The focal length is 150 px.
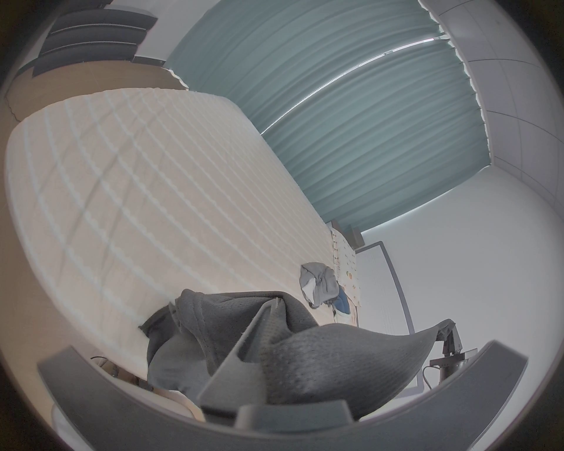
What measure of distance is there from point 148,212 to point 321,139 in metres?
1.517

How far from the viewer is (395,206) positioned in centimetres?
160.0

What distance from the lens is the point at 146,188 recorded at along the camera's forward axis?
1.004 feet

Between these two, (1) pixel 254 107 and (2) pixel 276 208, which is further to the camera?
(1) pixel 254 107

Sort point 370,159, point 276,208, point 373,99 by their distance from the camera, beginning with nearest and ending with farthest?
point 276,208, point 373,99, point 370,159

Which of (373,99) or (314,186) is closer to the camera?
(373,99)

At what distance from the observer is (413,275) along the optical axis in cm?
103.5

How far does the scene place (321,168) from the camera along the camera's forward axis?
5.031 ft

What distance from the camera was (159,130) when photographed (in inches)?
15.08

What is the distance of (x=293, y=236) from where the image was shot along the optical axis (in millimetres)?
852

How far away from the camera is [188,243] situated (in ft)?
1.179

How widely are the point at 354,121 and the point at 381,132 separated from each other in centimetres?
28.6

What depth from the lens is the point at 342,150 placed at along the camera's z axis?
1376mm

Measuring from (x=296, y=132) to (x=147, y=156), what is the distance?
1.373m

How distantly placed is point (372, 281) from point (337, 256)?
452 millimetres

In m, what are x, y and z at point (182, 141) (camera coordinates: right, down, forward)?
(-0.367, -0.314, 0.462)

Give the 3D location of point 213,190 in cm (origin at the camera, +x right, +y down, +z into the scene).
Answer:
(-24.1, -12.6, 50.6)

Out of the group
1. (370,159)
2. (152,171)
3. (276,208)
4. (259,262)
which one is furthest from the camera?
(370,159)

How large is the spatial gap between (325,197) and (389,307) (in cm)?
129.1

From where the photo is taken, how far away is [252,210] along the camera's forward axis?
25.39 inches

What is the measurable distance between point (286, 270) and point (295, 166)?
1244 mm

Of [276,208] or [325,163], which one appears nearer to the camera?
[276,208]

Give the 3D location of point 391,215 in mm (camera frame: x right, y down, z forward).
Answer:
(1381, -134, 1662)
